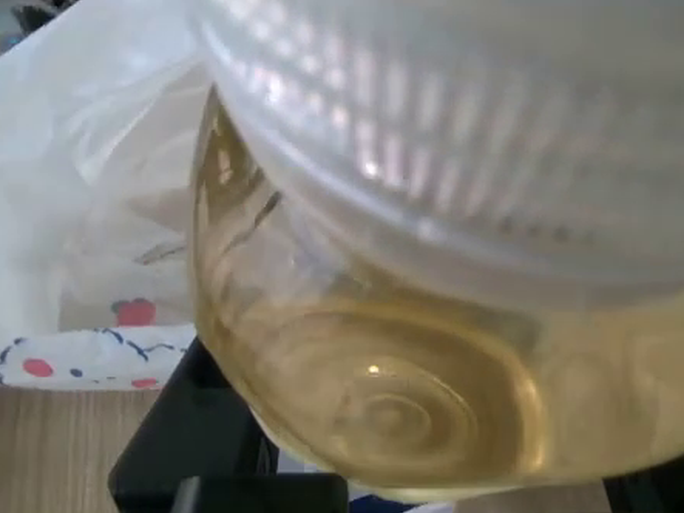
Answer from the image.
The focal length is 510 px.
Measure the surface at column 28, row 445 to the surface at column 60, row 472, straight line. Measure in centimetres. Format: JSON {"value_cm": 2.6}
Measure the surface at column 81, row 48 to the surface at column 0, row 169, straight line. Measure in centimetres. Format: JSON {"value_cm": 8.9}
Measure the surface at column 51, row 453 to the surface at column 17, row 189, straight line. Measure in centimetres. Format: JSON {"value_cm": 15.2}
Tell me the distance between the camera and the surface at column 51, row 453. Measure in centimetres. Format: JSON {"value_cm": 26.6}
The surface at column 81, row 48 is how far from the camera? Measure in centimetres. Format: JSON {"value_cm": 26.1}
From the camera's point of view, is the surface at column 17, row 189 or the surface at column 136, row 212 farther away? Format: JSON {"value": "surface at column 136, row 212"}
